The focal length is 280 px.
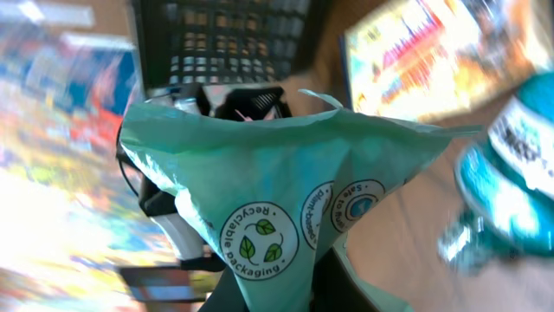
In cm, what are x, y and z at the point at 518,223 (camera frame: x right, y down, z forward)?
(12.6, 3.5, 14.3)

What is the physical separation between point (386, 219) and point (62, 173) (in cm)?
125.4

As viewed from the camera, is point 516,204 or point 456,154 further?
point 456,154

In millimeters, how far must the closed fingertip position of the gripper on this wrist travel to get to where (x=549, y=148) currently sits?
142

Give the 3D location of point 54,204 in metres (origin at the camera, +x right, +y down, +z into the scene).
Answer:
(-0.949, 0.213, 1.201)

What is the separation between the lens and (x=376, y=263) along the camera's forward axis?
1.030ft

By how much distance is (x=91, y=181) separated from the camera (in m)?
1.16

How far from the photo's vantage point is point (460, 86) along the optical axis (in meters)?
0.18

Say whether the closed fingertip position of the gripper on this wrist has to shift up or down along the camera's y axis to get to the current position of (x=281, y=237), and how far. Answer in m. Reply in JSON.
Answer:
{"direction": "up", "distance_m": 0.017}

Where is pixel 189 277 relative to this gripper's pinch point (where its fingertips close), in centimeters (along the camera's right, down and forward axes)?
(-54.4, 75.0, 168.8)

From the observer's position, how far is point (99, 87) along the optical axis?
0.90 metres

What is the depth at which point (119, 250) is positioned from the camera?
1.57m

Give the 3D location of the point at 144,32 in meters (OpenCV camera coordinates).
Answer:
(-0.170, -0.160, 0.365)

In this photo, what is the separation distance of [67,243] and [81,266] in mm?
269

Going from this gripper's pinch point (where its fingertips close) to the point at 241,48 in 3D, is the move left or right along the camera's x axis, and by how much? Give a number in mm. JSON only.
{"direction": "left", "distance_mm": 51}

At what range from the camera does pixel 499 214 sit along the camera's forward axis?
15.1 centimetres

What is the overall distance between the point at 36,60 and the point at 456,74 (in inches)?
40.99

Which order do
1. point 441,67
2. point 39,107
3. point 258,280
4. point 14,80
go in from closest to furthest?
point 258,280 → point 441,67 → point 14,80 → point 39,107

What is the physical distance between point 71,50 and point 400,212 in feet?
3.12

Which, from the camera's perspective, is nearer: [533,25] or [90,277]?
[533,25]

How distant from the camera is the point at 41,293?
168.2 centimetres

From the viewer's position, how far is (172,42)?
1.294ft

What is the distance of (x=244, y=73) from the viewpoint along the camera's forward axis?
1.537 ft

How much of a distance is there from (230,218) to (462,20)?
7.27 inches

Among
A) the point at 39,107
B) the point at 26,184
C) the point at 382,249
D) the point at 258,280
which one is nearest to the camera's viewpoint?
the point at 258,280

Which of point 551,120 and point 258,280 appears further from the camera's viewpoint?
point 551,120

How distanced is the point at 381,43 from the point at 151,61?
31.2cm
